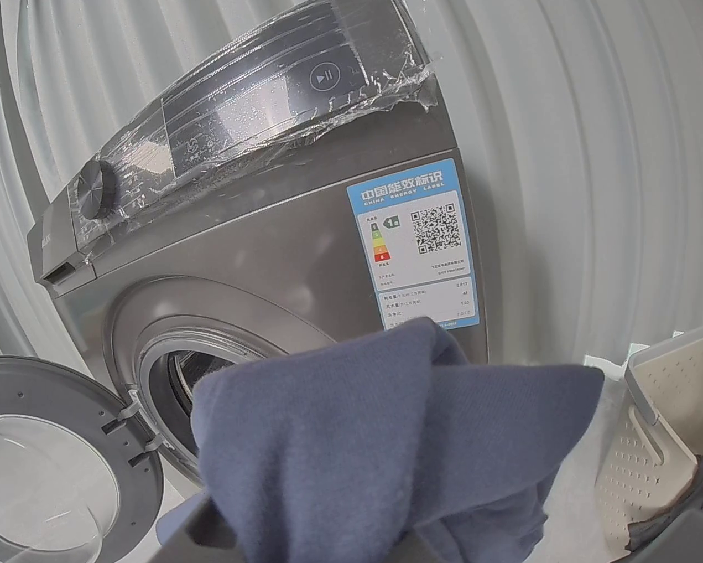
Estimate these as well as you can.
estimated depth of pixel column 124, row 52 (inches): 24.0
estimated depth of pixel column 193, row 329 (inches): 10.4
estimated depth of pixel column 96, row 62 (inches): 24.2
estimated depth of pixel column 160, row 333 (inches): 11.0
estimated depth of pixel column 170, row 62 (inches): 24.8
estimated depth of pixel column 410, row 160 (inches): 6.5
